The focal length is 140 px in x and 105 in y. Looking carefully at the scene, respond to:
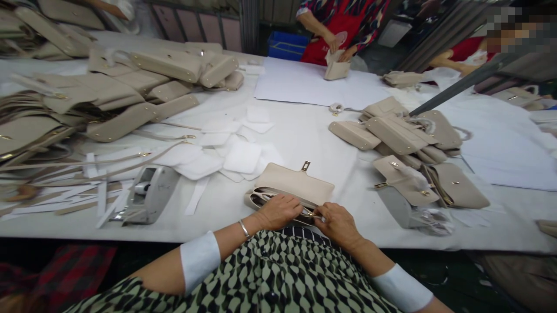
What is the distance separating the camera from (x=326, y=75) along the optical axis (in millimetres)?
1018

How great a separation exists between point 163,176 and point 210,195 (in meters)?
0.167

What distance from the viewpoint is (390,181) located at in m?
0.528

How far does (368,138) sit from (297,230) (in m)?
0.592

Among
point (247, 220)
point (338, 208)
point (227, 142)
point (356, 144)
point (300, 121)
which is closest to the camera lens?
point (247, 220)

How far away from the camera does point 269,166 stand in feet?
1.434

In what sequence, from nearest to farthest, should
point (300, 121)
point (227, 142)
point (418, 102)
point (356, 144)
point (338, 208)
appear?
point (338, 208) → point (227, 142) → point (356, 144) → point (300, 121) → point (418, 102)

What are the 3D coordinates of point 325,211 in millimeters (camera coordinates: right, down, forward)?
(113, 183, 331)

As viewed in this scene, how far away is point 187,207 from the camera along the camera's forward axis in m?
0.452

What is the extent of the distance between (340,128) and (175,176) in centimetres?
77.7

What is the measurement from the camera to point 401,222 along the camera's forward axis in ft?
1.680

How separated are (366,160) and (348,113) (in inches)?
17.39

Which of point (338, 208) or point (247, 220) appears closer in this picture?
point (247, 220)

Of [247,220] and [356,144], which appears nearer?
[247,220]

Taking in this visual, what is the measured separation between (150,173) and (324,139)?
2.358 ft

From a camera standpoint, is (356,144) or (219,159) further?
(356,144)

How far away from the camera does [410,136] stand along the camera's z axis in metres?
0.564

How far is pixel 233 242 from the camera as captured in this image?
25.4cm

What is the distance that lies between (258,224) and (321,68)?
1522mm

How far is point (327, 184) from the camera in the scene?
1.453ft

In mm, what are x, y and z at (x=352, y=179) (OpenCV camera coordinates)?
(327, 142, 605)

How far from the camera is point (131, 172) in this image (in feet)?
1.353

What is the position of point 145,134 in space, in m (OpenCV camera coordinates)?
(-0.575, -0.119, 0.582)
